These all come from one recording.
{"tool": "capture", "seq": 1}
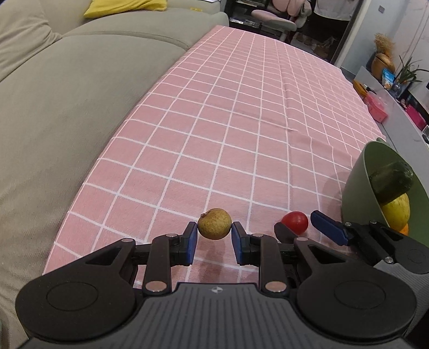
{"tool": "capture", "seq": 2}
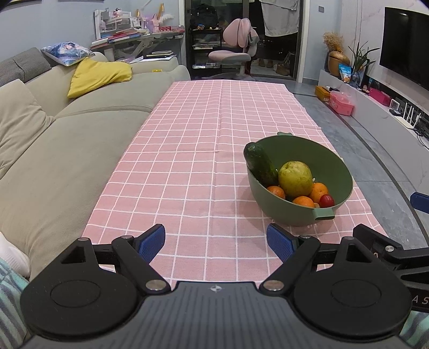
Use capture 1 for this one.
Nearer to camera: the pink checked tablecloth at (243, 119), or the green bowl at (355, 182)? The green bowl
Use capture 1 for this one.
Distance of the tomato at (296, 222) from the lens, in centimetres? 19.2 centimetres
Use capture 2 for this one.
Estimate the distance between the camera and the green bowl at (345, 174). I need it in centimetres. 30.8 centimetres
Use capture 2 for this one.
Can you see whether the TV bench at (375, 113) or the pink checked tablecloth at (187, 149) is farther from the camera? The TV bench
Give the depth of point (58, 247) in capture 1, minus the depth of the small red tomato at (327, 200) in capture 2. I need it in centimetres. -14.7 centimetres
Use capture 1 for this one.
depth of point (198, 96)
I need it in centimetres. 32.9 centimetres
